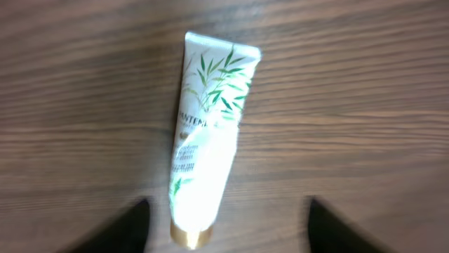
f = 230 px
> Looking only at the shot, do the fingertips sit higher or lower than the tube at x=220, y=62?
The fingertips are lower in the shot.
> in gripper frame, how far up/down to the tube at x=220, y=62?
Move the gripper 38mm up.
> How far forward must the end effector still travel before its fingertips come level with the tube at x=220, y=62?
117mm or so.
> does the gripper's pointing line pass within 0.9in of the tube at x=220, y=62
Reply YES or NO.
NO.
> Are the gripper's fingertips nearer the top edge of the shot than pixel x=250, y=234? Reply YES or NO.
YES.
